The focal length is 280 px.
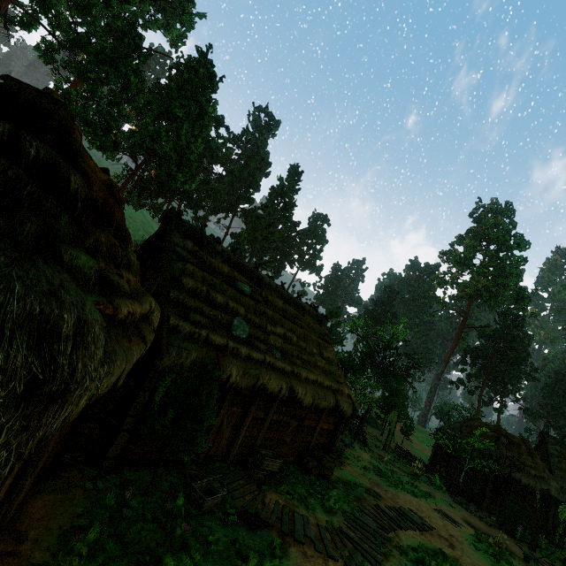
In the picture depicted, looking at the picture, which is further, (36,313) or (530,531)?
(530,531)

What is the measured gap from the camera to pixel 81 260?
3275mm

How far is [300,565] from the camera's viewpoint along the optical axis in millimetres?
7355

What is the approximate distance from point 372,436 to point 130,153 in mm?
40771

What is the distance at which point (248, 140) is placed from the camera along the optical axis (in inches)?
2299

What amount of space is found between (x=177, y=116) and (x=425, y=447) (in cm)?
5649

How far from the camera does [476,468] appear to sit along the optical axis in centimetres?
2347

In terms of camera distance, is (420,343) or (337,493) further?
(420,343)

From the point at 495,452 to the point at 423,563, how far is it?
59.5 ft

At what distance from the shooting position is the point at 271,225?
177ft

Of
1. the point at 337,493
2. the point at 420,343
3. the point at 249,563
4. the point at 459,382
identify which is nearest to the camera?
the point at 249,563

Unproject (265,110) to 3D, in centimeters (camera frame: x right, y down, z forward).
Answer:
(-370, -3711, 6075)

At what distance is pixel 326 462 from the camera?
1359 centimetres

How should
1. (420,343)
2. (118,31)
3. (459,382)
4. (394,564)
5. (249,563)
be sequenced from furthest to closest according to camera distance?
(420,343)
(459,382)
(118,31)
(394,564)
(249,563)

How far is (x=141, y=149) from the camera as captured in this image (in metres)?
29.0

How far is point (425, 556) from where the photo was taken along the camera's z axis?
10656mm

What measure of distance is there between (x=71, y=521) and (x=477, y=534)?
61.8 ft

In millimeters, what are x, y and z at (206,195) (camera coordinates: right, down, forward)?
(-12181, -14012, 45062)

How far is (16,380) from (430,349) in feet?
252

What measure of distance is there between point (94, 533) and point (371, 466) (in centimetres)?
1813

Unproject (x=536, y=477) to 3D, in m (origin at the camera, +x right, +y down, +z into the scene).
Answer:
(20.33, 15.57, 22.70)

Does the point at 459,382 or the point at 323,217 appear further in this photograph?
the point at 323,217

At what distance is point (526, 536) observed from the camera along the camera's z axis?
19.6 m
